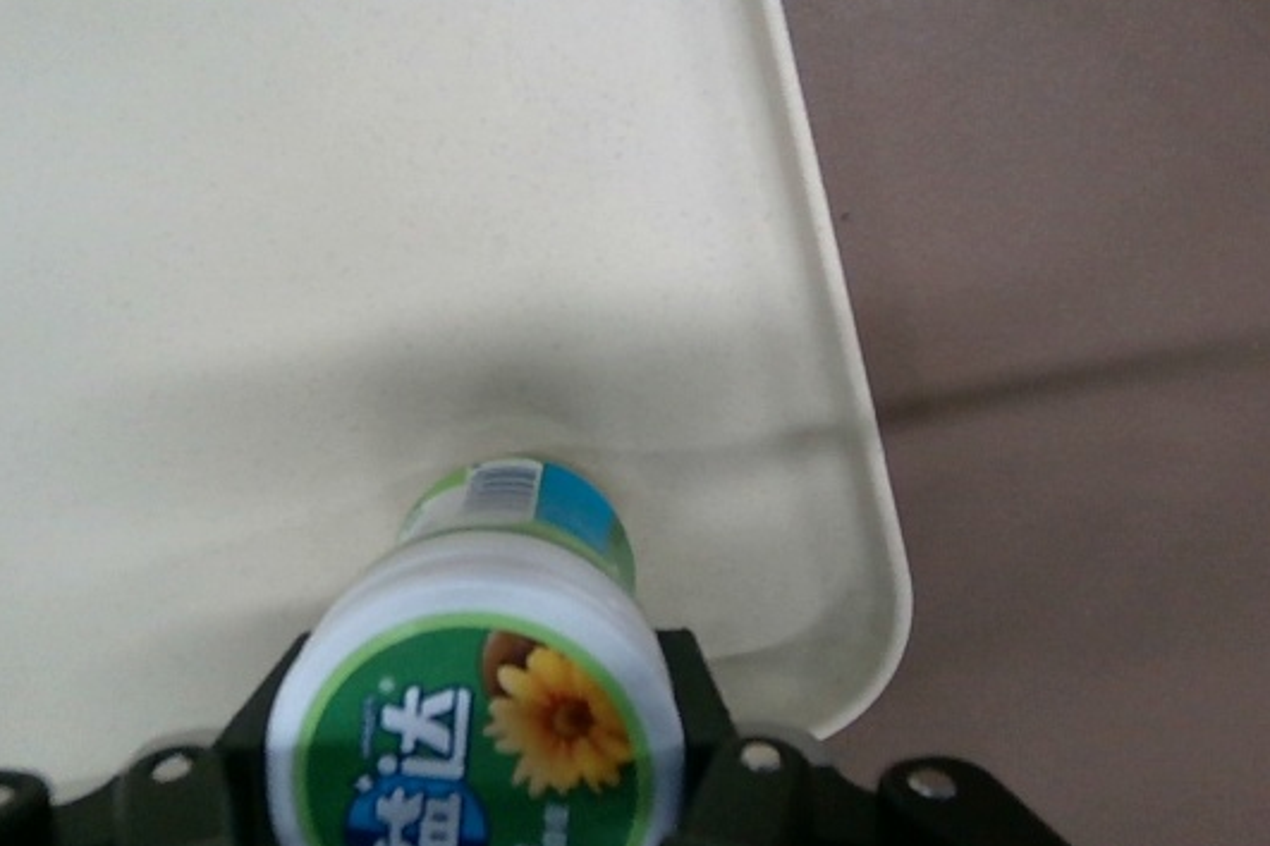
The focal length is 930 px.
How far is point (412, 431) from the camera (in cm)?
20.4
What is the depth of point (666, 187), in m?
0.190
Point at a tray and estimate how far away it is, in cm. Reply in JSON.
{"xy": [216, 132], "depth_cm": 19.7}
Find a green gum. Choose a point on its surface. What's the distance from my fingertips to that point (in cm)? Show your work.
Where the fingertips would meet: pixel (502, 664), depth: about 15.5 cm
Green gum: pixel (474, 742), depth: about 11.9 cm
Ahead = object depth - fingertip depth = 11.9 - 15.5 = -3.6 cm
Right of the fingertips: about -0.1 cm
Down from the fingertips: about -0.2 cm
Total distance = sqrt(ahead^2 + right^2 + down^2) = sqrt((-3.6)^2 + (-0.1)^2 + (-0.2)^2) = 3.6 cm
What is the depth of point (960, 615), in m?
0.202
